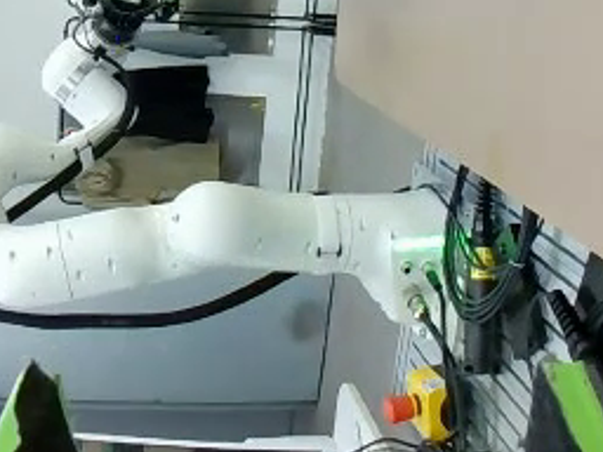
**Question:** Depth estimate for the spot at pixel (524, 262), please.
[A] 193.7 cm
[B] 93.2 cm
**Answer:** B

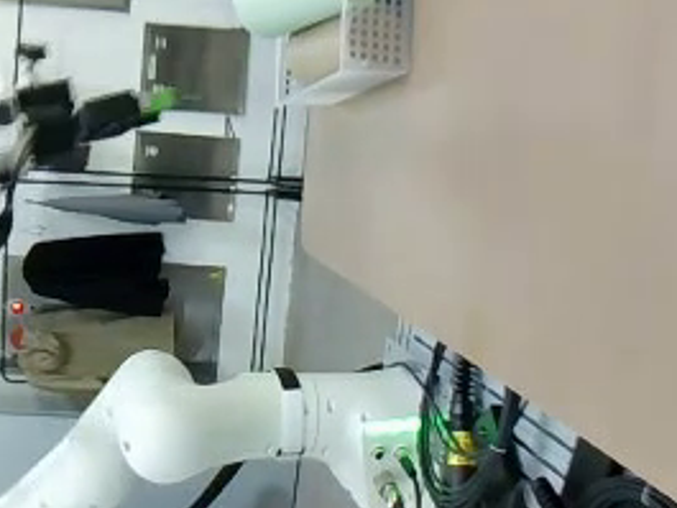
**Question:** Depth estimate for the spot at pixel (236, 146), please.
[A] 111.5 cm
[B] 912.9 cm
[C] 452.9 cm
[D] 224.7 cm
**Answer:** C

